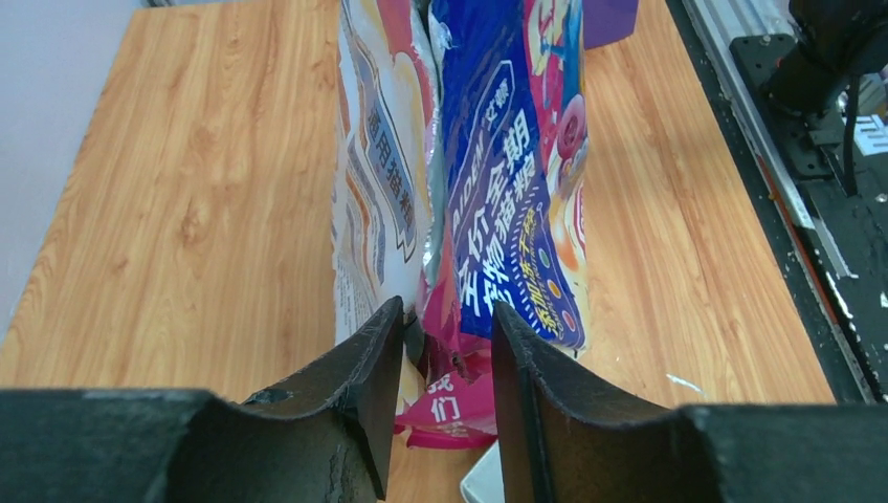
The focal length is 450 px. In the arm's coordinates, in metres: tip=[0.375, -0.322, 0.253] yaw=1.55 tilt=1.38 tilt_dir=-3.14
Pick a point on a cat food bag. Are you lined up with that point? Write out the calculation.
Cat food bag: at (461, 238)
Spot straight below the gripper: (447, 308)
Error right in the picture ≈ 0.006 m
Error up in the picture ≈ 0.016 m
Picture right, in the arm's axes = (cos(yaw), sin(yaw)) = (cos(1.55), sin(1.55)) = (0.021, 1.000)
Picture up, in the arm's axes = (-sin(yaw), cos(yaw)) = (-1.000, 0.021)
Move = error right * picture right + error up * picture up = 0.006 * (0.021, 1.000) + 0.016 * (-1.000, 0.021) = (-0.016, 0.006) m
Target = tip + move = (0.375, -0.322) + (-0.016, 0.006) = (0.359, -0.316) m
Distance to move = sqrt((-0.016)^2 + 0.006^2) = 0.017 m
Lined up (within 0.02 m)? 0.017 < 0.02, so yes
